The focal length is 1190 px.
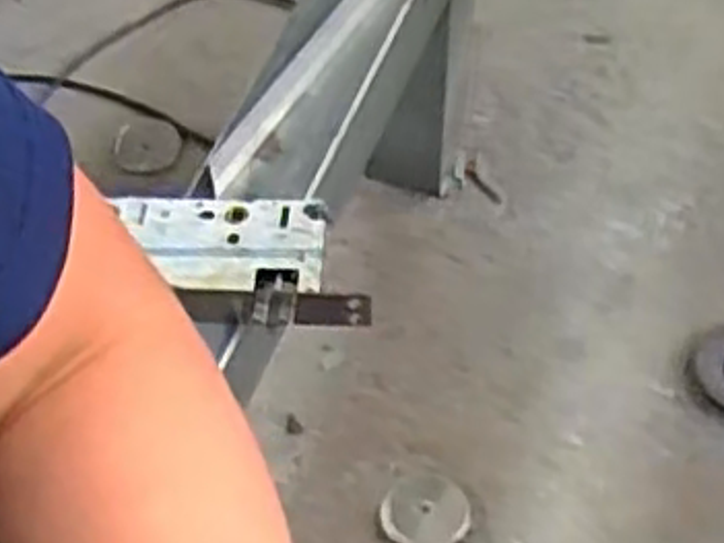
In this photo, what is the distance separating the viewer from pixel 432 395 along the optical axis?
1083 mm

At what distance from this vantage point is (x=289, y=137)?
82.3 cm

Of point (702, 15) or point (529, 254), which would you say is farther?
point (702, 15)

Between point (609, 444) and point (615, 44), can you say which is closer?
point (609, 444)

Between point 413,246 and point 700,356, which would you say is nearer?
point 700,356

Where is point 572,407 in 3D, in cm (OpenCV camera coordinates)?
(18.4, 12.0, 106.5)

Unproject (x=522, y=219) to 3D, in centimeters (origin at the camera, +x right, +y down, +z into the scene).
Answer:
(15.5, -5.0, 117.7)

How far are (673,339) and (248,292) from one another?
0.521 meters

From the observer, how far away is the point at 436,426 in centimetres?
106.2

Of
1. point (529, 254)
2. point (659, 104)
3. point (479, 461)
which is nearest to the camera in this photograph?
point (479, 461)

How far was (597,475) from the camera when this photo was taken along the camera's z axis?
3.353 feet

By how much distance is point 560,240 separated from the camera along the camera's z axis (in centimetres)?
116.3

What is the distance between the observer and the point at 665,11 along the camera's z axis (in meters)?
1.363

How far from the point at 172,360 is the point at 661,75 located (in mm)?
1043

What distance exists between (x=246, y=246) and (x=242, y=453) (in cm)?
39.3

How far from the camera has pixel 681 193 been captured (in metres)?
1.211

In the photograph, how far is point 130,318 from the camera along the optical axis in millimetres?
357

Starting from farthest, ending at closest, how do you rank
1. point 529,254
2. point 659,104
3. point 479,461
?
point 659,104, point 529,254, point 479,461

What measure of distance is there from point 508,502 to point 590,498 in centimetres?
6.8

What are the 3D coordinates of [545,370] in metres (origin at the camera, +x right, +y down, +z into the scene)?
(0.164, 0.090, 1.092)

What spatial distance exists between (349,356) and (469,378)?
0.111m

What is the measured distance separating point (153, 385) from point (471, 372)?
2.499ft

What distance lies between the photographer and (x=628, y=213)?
3.985ft
